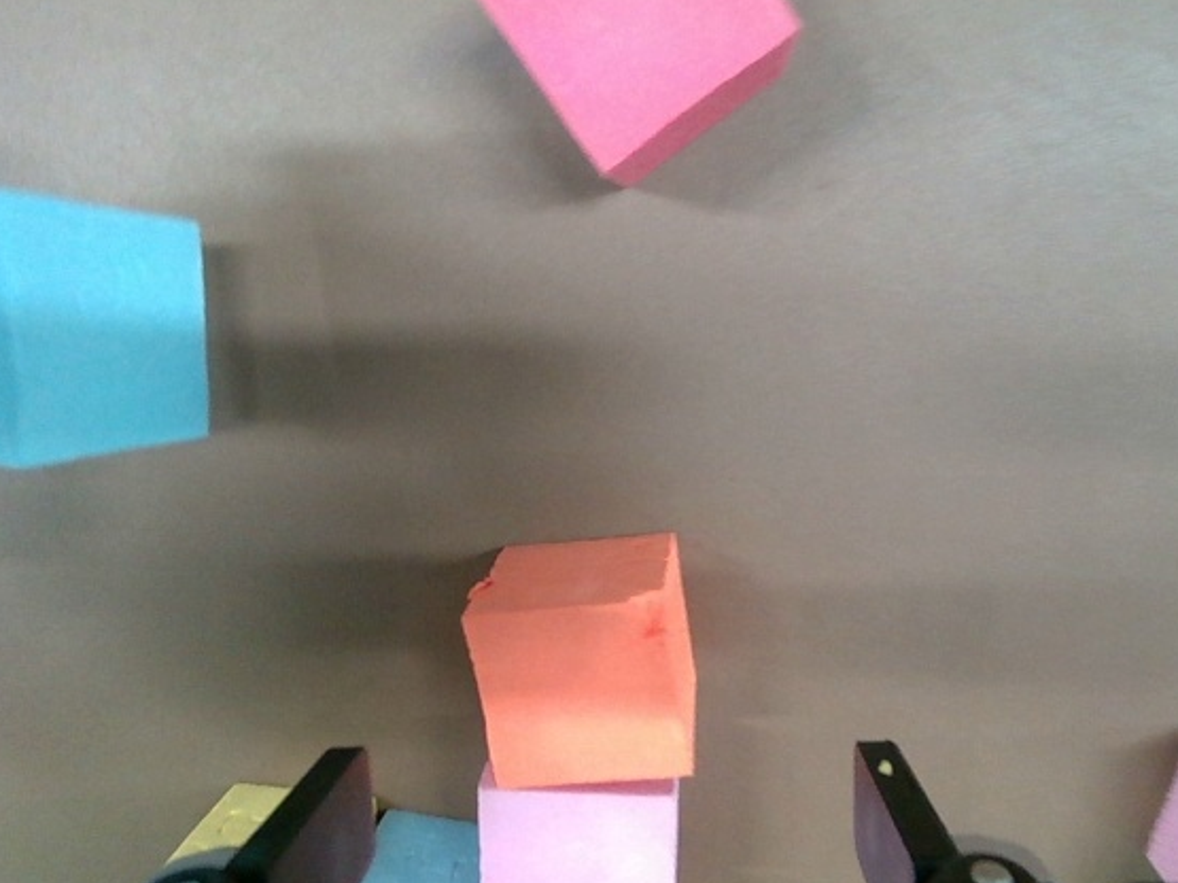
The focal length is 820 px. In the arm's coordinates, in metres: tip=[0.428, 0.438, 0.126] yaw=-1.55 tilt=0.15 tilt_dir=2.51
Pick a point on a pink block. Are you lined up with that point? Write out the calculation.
Pink block: at (578, 864)
Spot straight below the gripper: (652, 604)
Error right in the picture ~ -0.025 m
Error up in the picture ~ -0.089 m
Picture right, in the arm's axes = (cos(yaw), sin(yaw)) = (cos(-1.55), sin(-1.55)) = (0.021, -1.000)
Picture up, in the arm's axes = (-sin(yaw), cos(yaw)) = (1.000, 0.021)
Move = error right * picture right + error up * picture up = -0.025 * (0.021, -1.000) + (-0.089) * (1.000, 0.021) = (-0.090, 0.023) m
New position = tip + move = (0.428, 0.438) + (-0.090, 0.023) = (0.338, 0.461) m
Distance to move = sqrt((-0.090)**2 + 0.023**2) = 0.093 m
Lined up (within 0.02 m)? 0.093 >= 0.02, so no
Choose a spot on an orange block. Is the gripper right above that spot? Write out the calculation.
Orange block: at (578, 661)
Spot straight below the gripper: (652, 604)
Error right in the picture ~ -0.021 m
Error up in the picture ~ -0.017 m
Picture right, in the arm's axes = (cos(yaw), sin(yaw)) = (cos(-1.55), sin(-1.55)) = (0.021, -1.000)
Picture up, in the arm's axes = (-sin(yaw), cos(yaw)) = (1.000, 0.021)
Move = error right * picture right + error up * picture up = -0.021 * (0.021, -1.000) + (-0.017) * (1.000, 0.021) = (-0.017, 0.021) m
New position = tip + move = (0.428, 0.438) + (-0.017, 0.021) = (0.411, 0.459) m
Distance to move = sqrt((-0.017)**2 + 0.021**2) = 0.027 m
Lined up (within 0.02 m)? 0.027 >= 0.02, so no
